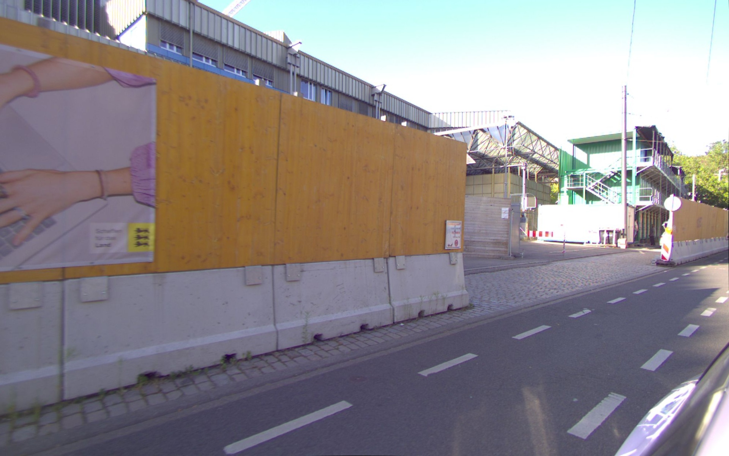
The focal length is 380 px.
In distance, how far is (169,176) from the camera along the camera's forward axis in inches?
149

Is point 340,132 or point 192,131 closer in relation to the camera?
point 192,131

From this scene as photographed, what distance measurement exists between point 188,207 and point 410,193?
136 inches

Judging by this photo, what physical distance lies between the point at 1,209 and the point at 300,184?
9.13 ft

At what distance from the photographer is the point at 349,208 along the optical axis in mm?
5361

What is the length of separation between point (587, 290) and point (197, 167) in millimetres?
9287

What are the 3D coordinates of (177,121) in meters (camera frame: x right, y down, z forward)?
(-1.83, -0.99, 3.79)

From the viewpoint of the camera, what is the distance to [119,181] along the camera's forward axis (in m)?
3.51

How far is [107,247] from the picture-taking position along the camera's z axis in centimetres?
349

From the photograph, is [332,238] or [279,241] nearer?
[279,241]

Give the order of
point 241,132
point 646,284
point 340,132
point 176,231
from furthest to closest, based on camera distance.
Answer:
1. point 646,284
2. point 340,132
3. point 241,132
4. point 176,231

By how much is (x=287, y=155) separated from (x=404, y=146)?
212 centimetres

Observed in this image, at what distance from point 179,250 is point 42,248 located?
3.55 ft

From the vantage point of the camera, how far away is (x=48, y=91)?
3123 mm

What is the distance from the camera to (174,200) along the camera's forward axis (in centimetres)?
384

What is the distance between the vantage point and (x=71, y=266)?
10.8 ft

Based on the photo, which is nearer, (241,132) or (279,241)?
(241,132)

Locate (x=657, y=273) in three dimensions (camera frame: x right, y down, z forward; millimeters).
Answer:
(10396, 1660, 13177)

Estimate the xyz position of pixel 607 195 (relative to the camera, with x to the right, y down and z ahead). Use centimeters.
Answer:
(2007, -219, 3056)

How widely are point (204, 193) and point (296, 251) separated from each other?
1.34m

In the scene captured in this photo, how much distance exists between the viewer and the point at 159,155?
3716mm

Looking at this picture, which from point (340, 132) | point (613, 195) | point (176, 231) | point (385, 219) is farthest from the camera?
point (613, 195)

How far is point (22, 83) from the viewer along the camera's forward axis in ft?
9.87
